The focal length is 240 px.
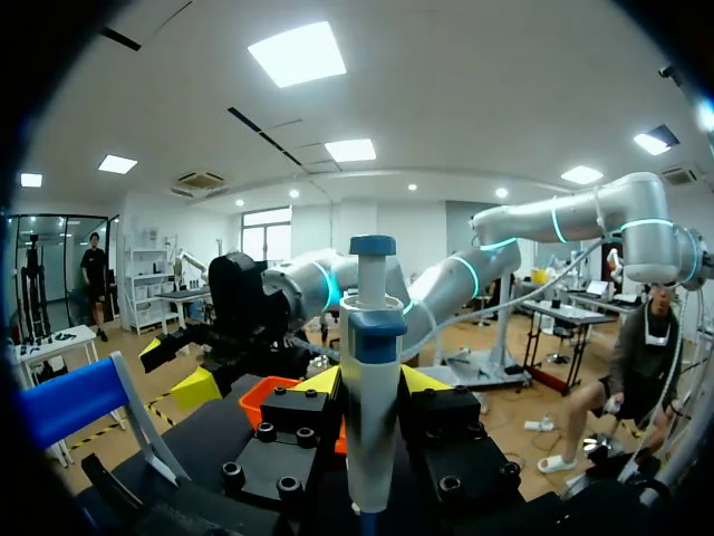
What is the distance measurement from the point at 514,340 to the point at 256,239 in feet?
19.93

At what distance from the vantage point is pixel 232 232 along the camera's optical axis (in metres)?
5.61

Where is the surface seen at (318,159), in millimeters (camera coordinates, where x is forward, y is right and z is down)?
(3107, -739, -1766)

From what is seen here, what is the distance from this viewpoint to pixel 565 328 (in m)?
2.07

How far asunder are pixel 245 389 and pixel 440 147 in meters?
3.28

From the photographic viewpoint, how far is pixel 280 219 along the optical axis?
551.3 centimetres

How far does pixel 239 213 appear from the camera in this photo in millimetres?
5555

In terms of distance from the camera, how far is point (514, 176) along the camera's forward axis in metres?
3.31

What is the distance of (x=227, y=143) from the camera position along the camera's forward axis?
7.064 ft

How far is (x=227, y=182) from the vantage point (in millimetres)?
3479

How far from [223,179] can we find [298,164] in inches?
56.38

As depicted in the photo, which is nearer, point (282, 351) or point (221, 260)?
point (221, 260)

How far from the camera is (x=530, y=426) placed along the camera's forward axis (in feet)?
3.79

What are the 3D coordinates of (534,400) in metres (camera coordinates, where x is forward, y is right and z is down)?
(1.476, 1.433, 1.043)

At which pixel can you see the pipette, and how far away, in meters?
[368, 414], 0.092 meters

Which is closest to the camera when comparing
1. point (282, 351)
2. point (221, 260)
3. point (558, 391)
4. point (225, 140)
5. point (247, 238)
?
point (221, 260)

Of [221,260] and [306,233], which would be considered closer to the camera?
[221,260]

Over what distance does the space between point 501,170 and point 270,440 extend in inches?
165.67
